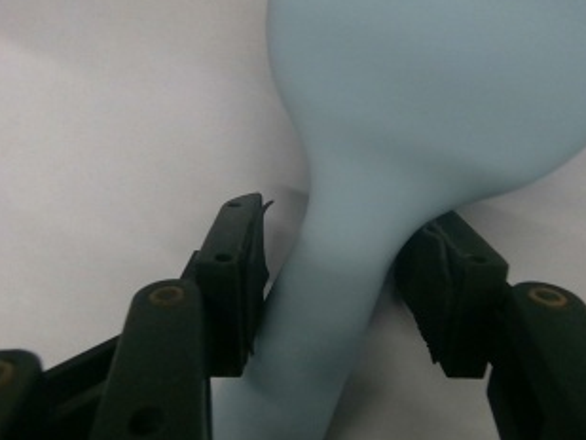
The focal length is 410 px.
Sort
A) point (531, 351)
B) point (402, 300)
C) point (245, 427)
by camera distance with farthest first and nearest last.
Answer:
1. point (402, 300)
2. point (245, 427)
3. point (531, 351)

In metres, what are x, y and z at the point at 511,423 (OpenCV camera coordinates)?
(0.034, 0.032, 0.064)

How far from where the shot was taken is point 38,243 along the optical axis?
0.393 ft

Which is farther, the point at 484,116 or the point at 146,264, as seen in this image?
the point at 146,264

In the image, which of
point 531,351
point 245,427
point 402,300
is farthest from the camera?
point 402,300

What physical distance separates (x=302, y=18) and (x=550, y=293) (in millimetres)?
63

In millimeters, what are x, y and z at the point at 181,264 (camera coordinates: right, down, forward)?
(-31, 12, 115)

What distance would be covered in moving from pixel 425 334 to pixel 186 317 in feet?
0.15

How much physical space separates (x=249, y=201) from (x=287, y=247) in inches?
0.90

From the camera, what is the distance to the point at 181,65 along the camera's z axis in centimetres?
11.7

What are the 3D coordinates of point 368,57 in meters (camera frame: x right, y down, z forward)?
(0.013, -0.027, 0.068)

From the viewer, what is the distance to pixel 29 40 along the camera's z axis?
0.12m

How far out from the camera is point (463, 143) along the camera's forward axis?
6.9 cm

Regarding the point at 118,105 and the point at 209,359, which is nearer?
the point at 209,359

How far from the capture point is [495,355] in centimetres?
7.0

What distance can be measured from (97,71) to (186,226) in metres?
0.05

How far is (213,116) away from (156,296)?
0.204 feet

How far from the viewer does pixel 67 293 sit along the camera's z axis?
119 millimetres

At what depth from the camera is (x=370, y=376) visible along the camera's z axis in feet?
0.36

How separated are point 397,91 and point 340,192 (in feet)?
0.07

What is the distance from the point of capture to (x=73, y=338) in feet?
0.39

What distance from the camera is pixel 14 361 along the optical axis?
5.8 centimetres

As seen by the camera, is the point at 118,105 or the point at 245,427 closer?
the point at 245,427
